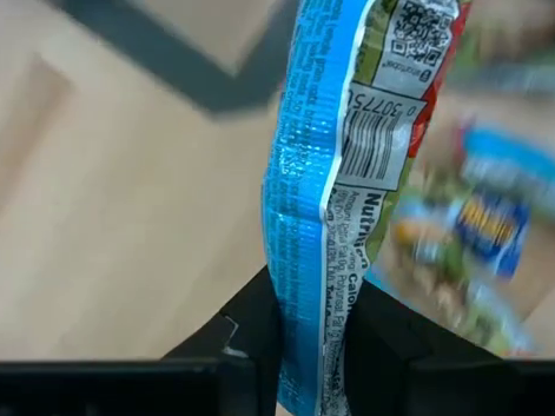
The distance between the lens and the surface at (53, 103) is 196 mm.
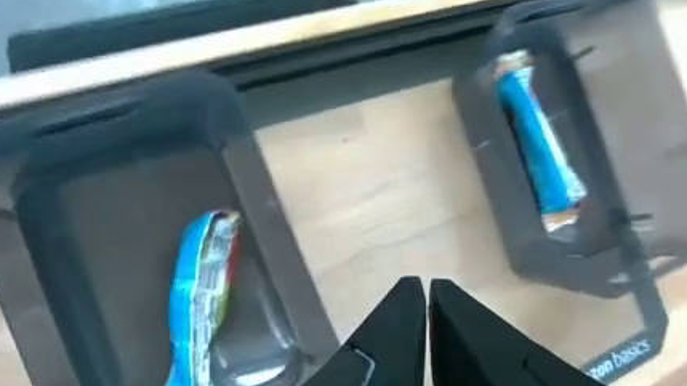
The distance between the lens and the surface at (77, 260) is 309 mm.
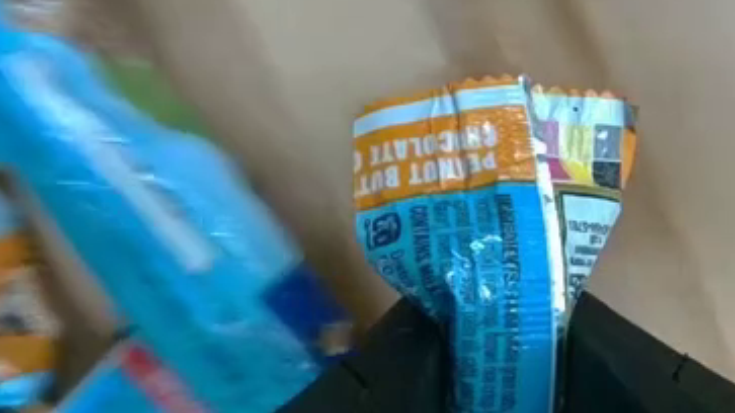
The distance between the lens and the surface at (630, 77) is 110 mm.
